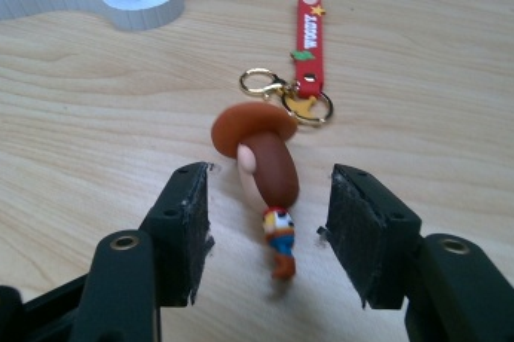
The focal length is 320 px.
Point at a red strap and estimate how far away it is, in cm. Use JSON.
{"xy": [308, 54], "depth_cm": 20.5}
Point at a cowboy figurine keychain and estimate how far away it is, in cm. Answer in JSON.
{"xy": [253, 128], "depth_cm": 13.2}
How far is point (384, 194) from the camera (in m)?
0.08
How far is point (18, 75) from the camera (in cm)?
21.0
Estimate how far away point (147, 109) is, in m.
0.19
